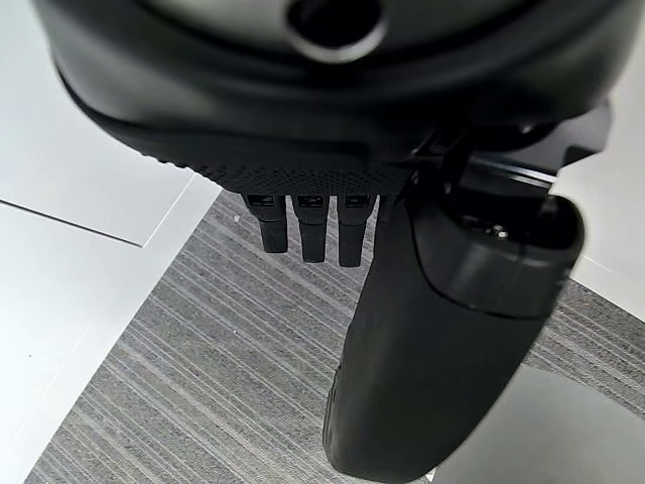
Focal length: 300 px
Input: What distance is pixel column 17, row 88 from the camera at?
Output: The camera is 279 mm from pixel column 17, row 88.
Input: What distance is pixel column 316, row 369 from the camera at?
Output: The camera is 577 mm from pixel column 316, row 369.
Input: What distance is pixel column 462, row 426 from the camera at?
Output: The camera is 83 mm from pixel column 462, row 426.
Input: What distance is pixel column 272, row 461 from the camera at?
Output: The camera is 568 mm from pixel column 272, row 461.
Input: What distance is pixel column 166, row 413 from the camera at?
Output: The camera is 591 mm from pixel column 166, row 413.
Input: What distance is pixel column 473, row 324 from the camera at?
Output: The camera is 67 mm from pixel column 473, row 324.
